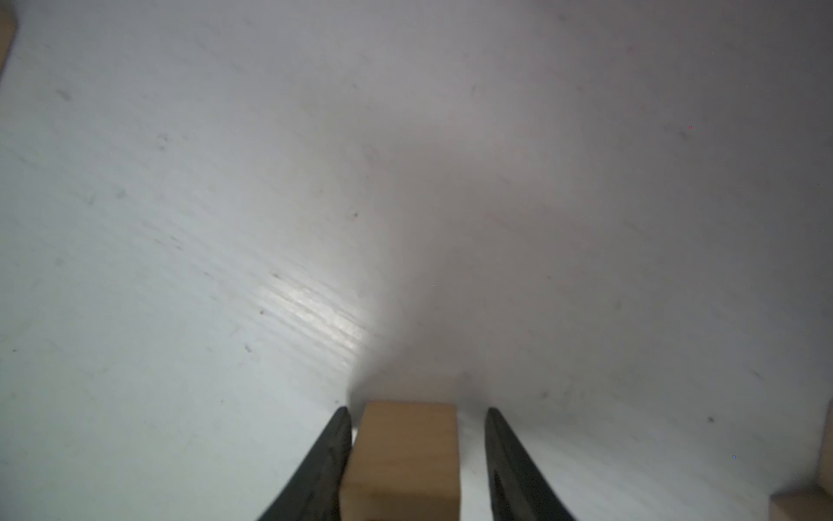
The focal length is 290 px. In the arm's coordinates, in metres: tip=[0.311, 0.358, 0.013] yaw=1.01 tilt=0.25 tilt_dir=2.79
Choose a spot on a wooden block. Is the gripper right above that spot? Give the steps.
Wooden block: pixel (405, 460)
Spot straight below the gripper: (420, 425)
Gap right in the picture ≈ -0.003 m
Gap up in the picture ≈ 0.004 m
Picture right, in the arm's axes = (cos(yaw), sin(yaw)) = (cos(1.01), sin(1.01)) = (0.532, 0.847)
Picture up, in the arm's axes = (-sin(yaw), cos(yaw)) = (-0.847, 0.532)
Move = gap right * picture right + gap up * picture up = -0.003 * (0.532, 0.847) + 0.004 * (-0.847, 0.532) = (-0.005, 0.000) m
Target = tip + move = (0.311, 0.358) + (-0.005, 0.000) = (0.306, 0.358) m
Length of the move = sqrt((-0.005)^2 + 0.000^2) = 0.005 m
Lined up (within 0.02 m)? 0.005 < 0.02, so yes
